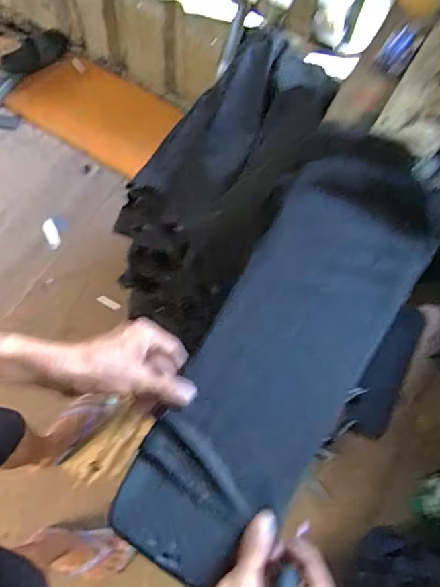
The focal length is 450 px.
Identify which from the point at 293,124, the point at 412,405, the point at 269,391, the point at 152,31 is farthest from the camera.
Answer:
the point at 152,31

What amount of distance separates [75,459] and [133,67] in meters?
1.406

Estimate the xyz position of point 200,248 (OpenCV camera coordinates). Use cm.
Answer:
(-4.5, -10.3, 104.2)

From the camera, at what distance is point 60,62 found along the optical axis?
1.760m

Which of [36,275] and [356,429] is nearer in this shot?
[356,429]

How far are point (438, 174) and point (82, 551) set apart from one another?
44.37 inches

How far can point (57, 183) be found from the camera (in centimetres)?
165.7

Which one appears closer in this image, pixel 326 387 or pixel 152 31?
pixel 326 387

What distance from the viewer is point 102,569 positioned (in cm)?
110.6

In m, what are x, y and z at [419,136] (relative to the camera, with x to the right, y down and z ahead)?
(0.286, -0.226, 0.647)

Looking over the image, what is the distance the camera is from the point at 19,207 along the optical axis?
5.382ft

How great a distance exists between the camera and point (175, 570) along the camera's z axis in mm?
404

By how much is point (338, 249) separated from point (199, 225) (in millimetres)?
503

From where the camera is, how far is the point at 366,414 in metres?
1.292

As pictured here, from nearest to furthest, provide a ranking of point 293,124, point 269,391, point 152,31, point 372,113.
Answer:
1. point 269,391
2. point 372,113
3. point 293,124
4. point 152,31

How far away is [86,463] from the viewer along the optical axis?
1.219m

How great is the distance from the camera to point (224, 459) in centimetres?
44.3

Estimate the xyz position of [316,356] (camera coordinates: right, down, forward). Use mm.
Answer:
(108, 71, 508)

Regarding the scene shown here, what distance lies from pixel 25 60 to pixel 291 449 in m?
1.898

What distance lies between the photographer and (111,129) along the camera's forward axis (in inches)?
71.53

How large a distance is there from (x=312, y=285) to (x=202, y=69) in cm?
136.5

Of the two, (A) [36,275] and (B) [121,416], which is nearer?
(B) [121,416]

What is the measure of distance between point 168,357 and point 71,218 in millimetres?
1259
